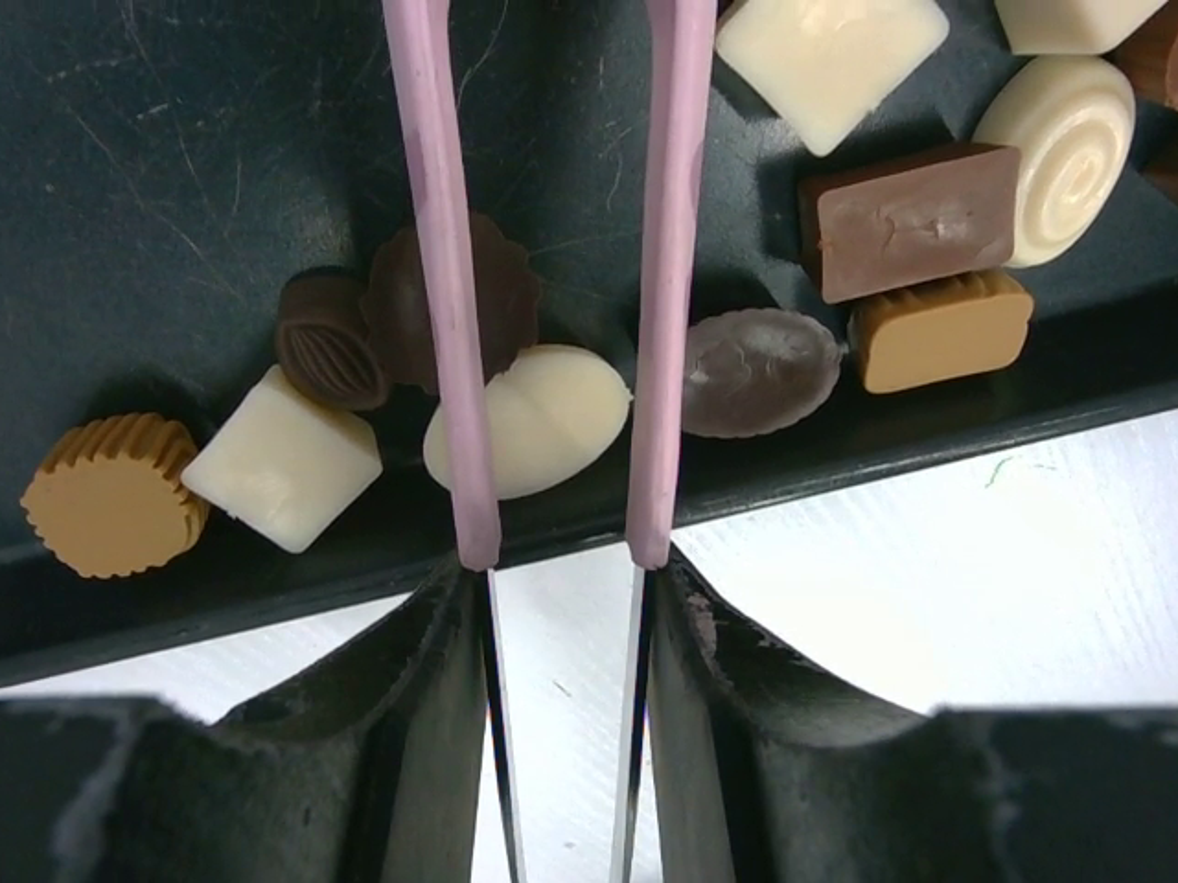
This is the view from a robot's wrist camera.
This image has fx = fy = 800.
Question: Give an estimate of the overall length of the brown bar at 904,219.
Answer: Approx. 3.7 centimetres.

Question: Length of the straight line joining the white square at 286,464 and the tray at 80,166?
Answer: Approx. 5.9 centimetres.

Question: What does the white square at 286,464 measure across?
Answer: Approx. 2.6 centimetres.

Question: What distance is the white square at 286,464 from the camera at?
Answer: Approx. 14.4 centimetres.

